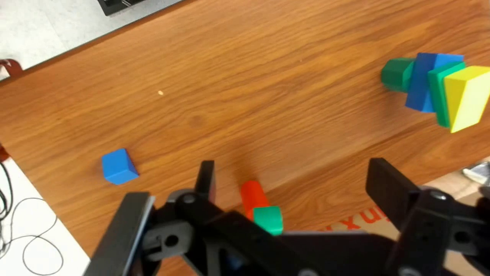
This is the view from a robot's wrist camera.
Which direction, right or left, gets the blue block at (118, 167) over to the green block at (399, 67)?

right

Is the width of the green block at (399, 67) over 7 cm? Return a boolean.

false

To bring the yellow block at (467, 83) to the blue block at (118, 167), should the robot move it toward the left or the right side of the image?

left

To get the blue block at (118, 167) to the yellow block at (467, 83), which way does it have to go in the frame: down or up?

up

